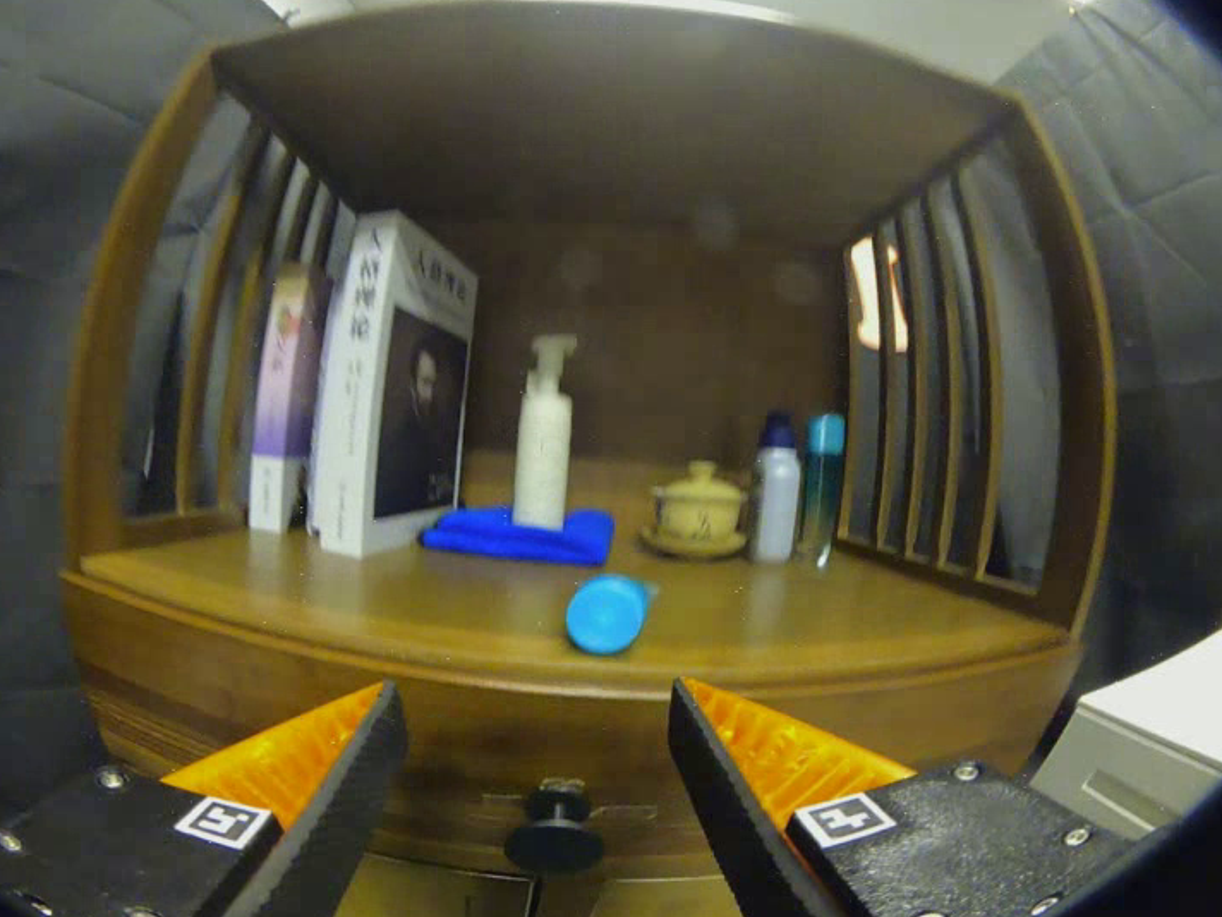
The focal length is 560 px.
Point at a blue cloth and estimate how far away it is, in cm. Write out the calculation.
Location: (477, 529)
Opposite edges: (426, 531), (611, 538)
Span in the image = √((611 - 426)² + (538 - 531)²) = 185 px
Physical span ≈ 12.9 cm
Depth = focal length · physical span / span in the image = 560 · 12.9 / 185 = 39.0 cm
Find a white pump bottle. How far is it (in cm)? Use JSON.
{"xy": [546, 409], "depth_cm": 43.3}
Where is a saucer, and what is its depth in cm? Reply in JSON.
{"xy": [730, 543], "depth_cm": 40.2}
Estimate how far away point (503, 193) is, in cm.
46.8
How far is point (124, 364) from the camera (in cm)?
23.4
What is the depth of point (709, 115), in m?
0.31
